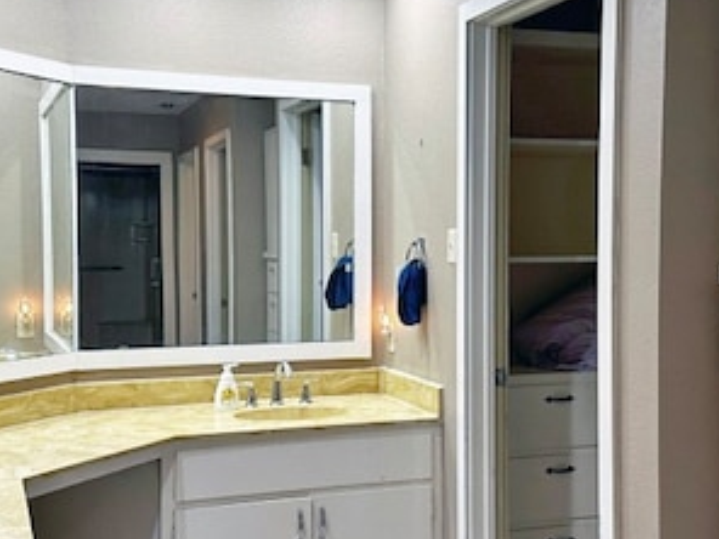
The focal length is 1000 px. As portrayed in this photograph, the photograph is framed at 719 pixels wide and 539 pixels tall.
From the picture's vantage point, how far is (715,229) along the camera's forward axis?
2.13 metres

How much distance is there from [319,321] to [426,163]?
0.71 m

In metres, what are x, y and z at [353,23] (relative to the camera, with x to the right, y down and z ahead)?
(-0.02, -0.87, 3.55)

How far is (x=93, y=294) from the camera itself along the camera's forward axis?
3.30 meters

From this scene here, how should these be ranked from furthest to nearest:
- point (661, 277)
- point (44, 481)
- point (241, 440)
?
1. point (241, 440)
2. point (44, 481)
3. point (661, 277)

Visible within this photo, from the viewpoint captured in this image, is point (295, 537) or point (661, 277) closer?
point (661, 277)

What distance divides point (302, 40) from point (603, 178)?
156cm

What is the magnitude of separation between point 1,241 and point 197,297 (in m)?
0.66

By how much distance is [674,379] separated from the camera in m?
2.12

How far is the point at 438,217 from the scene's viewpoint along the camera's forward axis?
316 centimetres

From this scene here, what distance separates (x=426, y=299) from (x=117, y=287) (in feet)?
3.32

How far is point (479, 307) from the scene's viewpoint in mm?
2962

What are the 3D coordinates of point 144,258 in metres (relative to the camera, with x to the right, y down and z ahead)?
(-0.70, -0.04, 3.33)

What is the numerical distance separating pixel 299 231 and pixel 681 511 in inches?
69.9

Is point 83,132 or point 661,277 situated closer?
point 661,277

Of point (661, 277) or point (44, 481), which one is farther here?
point (44, 481)

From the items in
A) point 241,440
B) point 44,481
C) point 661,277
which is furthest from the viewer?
point 241,440

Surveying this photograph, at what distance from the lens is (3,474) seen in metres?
2.46

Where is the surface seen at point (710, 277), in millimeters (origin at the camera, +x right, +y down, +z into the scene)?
(760, 18, 2137)

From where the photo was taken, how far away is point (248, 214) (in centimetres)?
345

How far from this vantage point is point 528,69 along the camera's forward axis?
3.59 metres

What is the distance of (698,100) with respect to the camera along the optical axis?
6.91 feet

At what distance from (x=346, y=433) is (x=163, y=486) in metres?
0.56
